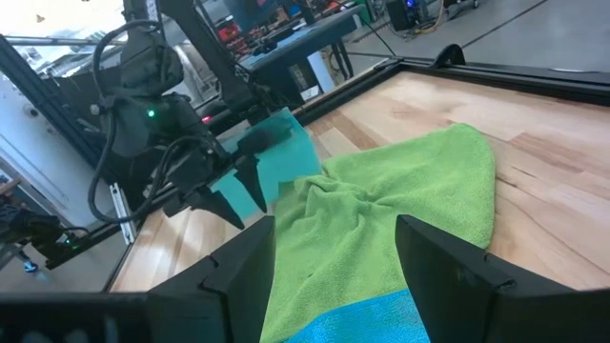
Q1. whats the distance gripper tips -> the lime green microfiber towel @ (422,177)
Tell me briefly.
A1. It's 29.1 cm.

